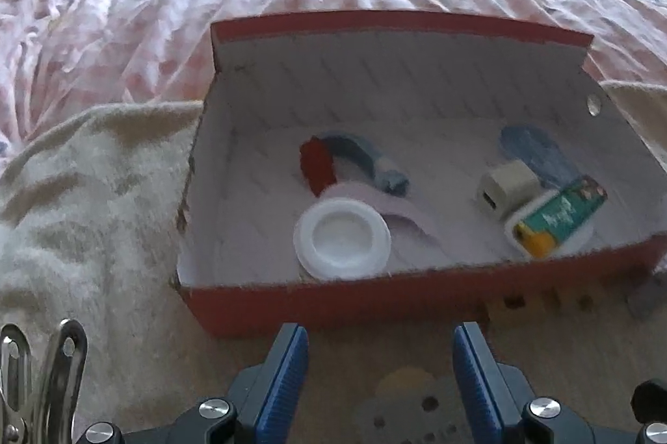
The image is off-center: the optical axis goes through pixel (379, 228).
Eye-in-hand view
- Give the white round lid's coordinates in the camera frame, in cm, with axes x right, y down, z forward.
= (-1.8, 0.3, 17.1)
